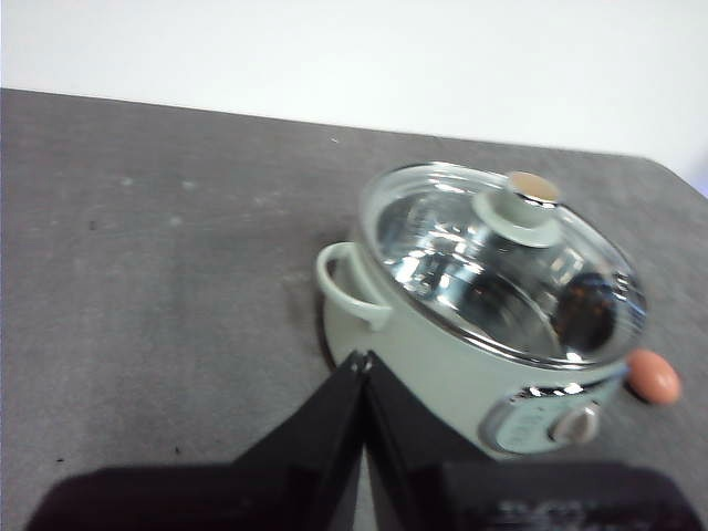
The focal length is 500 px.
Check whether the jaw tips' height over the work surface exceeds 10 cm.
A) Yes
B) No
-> A)
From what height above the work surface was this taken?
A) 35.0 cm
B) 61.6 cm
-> A)
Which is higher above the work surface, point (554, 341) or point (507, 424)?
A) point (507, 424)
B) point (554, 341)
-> A)
